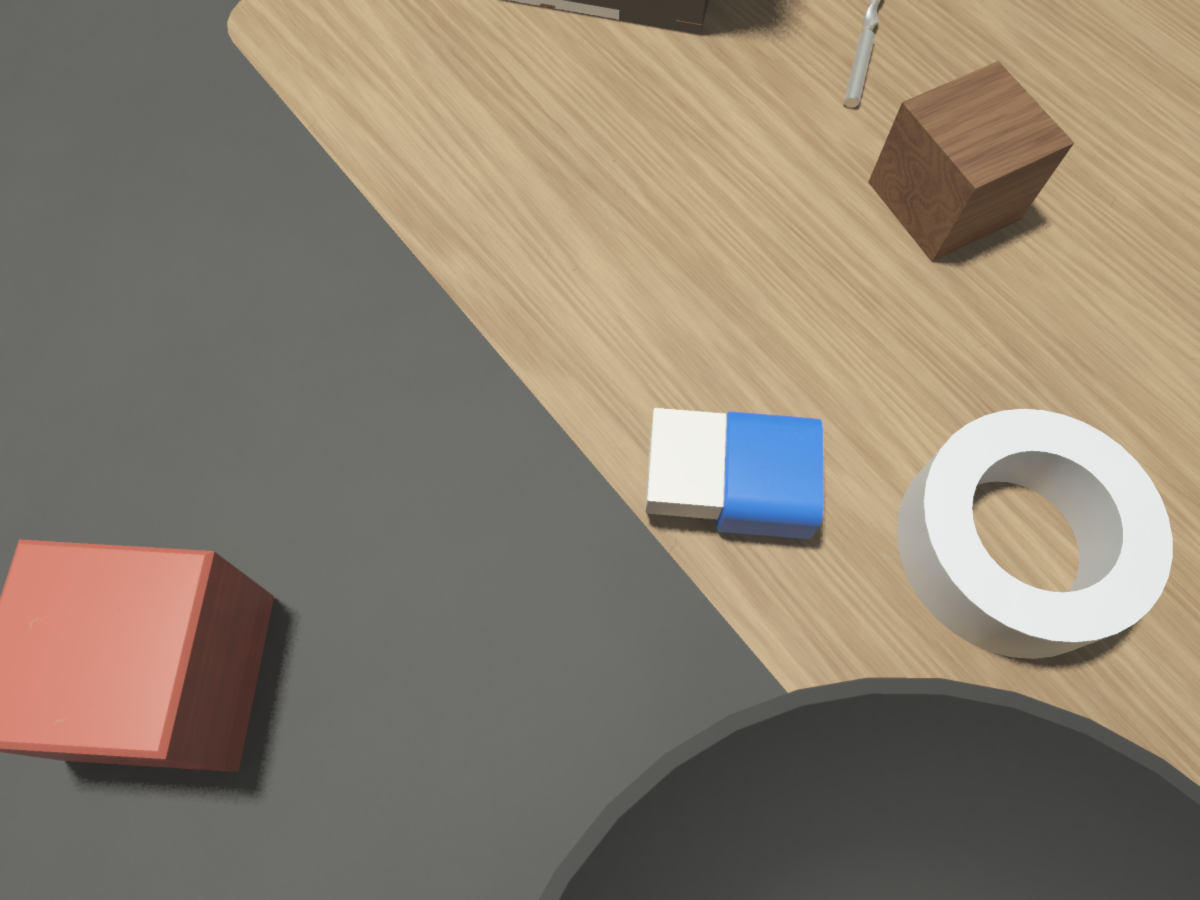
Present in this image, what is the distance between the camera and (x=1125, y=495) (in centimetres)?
19.6

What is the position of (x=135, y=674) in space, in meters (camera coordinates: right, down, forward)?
(-0.083, 0.040, 0.161)

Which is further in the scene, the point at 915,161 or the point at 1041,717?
the point at 915,161

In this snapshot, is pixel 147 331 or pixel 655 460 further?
pixel 147 331

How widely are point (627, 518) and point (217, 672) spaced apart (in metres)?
0.093

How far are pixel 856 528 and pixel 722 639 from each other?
0.138 ft

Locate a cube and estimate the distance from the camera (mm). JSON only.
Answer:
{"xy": [967, 159], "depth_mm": 218}

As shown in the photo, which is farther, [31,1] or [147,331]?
[31,1]

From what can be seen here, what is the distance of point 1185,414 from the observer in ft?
0.739

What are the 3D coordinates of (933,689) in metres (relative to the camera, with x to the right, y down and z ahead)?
(0.062, 0.045, 0.169)

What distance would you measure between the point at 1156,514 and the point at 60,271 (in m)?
0.273

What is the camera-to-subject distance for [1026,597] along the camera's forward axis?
7.36 inches

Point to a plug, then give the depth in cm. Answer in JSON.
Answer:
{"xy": [738, 471], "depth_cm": 19.9}

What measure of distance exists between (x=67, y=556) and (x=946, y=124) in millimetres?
217

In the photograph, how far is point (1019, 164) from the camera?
21.8 cm

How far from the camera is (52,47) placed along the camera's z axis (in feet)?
0.885

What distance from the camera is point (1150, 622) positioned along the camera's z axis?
205 mm

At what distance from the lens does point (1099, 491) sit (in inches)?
7.84

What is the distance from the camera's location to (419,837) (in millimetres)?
186
